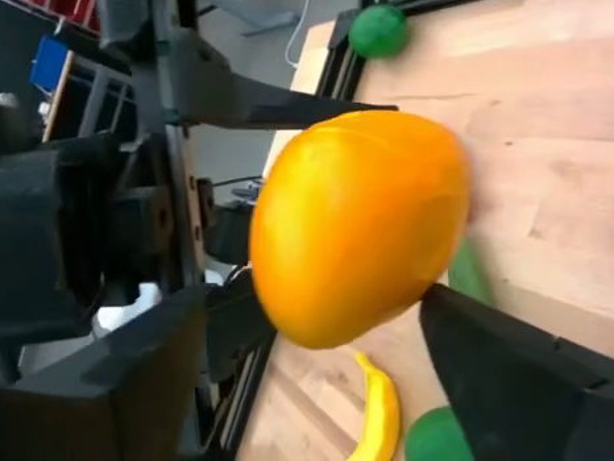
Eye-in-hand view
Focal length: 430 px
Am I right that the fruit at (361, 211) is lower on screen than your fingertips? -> No.
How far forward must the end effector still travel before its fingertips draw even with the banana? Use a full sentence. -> The forward distance from the fingertips along the gripper's pointing direction to the banana is 9.4 inches.
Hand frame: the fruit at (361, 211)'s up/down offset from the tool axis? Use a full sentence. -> In the wrist camera image, the vertical offset of the fruit at (361, 211) from the gripper's pointing line is 1.1 inches up.
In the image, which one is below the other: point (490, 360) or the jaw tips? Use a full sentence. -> In the image, point (490, 360) is below the jaw tips.
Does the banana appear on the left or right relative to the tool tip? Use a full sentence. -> Compared with the jaws, the banana is off to the right.
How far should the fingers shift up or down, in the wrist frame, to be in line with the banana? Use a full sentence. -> For the arm to point straight at the banana, its up/down shift in the gripper's own frame is 11.7 inches down.
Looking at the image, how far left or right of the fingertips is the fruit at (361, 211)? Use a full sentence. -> Seen from the wrist camera, the fruit at (361, 211) is offset from the fingertips by 0.3 inches right.
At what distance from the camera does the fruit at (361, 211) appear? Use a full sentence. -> From where the picture was taken, the fruit at (361, 211) is about 3.4 inches away.
